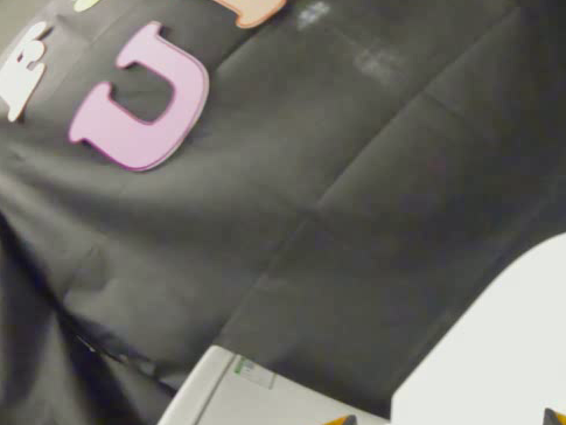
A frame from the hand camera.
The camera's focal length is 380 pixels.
In camera coordinates, the spot at (x=135, y=325) has a depth of 0.722 m.
The camera is separated from the white tank located at (x=224, y=417) by 0.417 m.
The spot at (x=174, y=150) sits 0.694 m from the camera.
In camera coordinates, the spot at (x=458, y=71) has a depth of 0.605 m.
Between the spot at (x=466, y=113) and the spot at (x=163, y=155), the nearer to the camera turns out to be the spot at (x=466, y=113).
The camera's distance to the spot at (x=237, y=144) comes out to 0.677 m.
The distance from the camera to the spot at (x=307, y=146) is 0.655 m.
